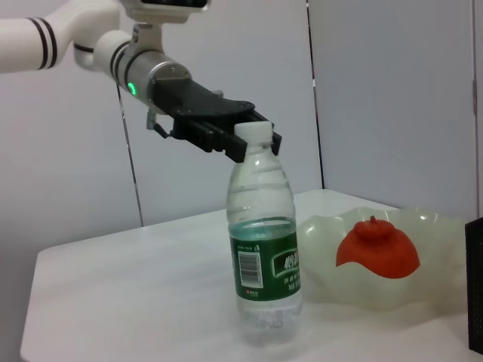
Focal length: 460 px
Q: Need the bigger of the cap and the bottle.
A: the bottle
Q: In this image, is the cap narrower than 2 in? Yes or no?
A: yes
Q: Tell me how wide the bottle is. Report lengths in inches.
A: 2.3 in
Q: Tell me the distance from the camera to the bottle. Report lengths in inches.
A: 15.2 in
